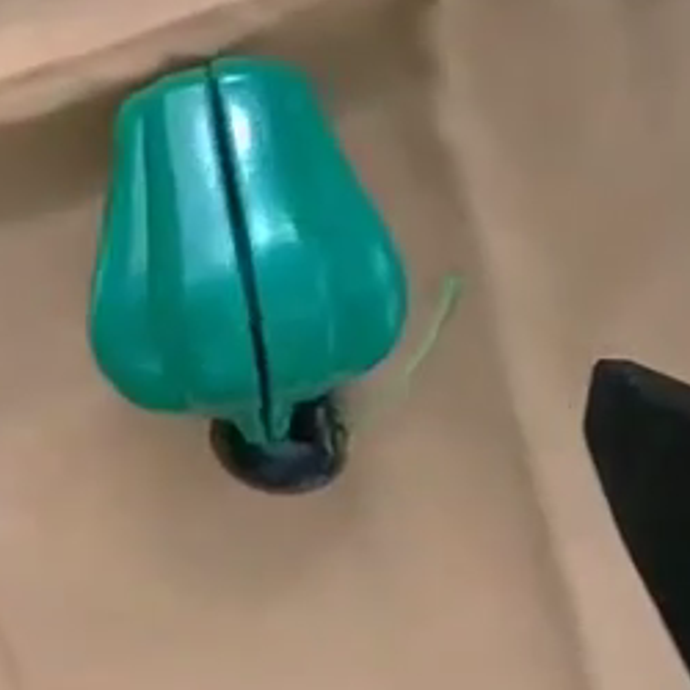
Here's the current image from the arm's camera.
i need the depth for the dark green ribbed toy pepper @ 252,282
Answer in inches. 5.0 inches
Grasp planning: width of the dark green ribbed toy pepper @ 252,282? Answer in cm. 4.6 centimetres
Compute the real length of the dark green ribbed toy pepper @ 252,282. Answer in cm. 6.6 centimetres
